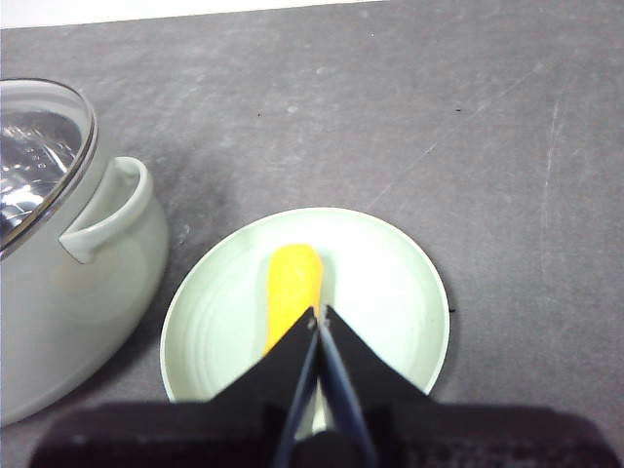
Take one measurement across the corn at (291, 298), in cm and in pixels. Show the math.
Physical span: about 3.7 cm
Opposite edges: (266, 298), (319, 300)
Span in pixels = sqrt((319 - 266)^2 + (300 - 298)^2) = 53 px
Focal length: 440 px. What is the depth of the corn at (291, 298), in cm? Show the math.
Depth = focal length * physical span / span in pixels = 440 * 3.7 / 53 = 30.7 cm
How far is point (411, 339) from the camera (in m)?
0.304
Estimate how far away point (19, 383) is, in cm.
26.3
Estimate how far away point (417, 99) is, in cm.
49.2
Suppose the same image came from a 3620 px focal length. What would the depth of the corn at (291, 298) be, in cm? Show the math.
Depth = focal length * physical span / span in pixels = 3620 * 3.7 / 53 = 252.7 cm
